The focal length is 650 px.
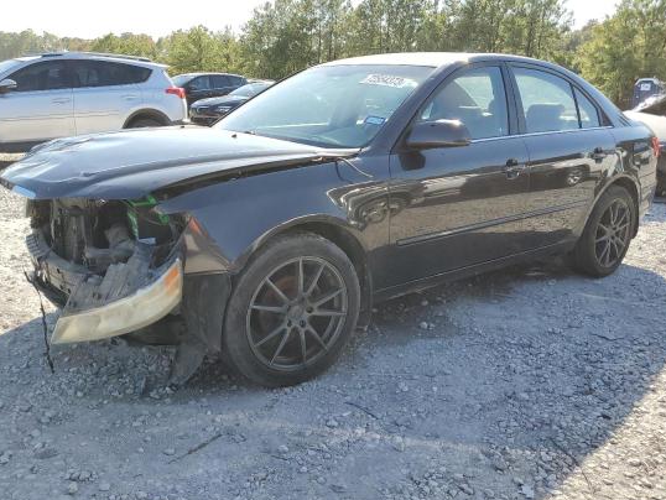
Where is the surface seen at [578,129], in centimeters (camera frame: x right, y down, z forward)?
(179, -88, 468)

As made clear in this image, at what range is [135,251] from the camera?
2.92 metres

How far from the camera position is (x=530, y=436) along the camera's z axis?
9.51 feet

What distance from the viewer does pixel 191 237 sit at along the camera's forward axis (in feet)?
9.10

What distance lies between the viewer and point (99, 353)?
11.5ft

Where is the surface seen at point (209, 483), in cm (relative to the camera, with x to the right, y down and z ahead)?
(-47, 89, 250)

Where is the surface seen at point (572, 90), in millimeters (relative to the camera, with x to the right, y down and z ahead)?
(1789, -1188, 4779)

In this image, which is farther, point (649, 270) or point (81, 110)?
point (81, 110)

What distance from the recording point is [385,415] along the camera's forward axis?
303 centimetres

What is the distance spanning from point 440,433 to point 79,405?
5.42 ft

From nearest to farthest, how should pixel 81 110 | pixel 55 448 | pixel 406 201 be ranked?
pixel 55 448 < pixel 406 201 < pixel 81 110

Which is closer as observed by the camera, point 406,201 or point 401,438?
point 401,438

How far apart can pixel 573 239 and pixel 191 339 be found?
10.1 ft

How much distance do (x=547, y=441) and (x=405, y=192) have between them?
1.43 m

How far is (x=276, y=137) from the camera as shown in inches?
147

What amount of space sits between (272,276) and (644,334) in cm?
248

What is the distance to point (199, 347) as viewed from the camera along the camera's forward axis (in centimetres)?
301

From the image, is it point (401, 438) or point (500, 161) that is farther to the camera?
point (500, 161)

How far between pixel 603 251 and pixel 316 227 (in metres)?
2.87

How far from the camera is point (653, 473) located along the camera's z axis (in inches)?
106

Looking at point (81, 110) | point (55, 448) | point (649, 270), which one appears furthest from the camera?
point (81, 110)

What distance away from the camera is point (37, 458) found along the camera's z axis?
2630 mm

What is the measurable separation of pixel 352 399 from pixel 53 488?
1.34 meters
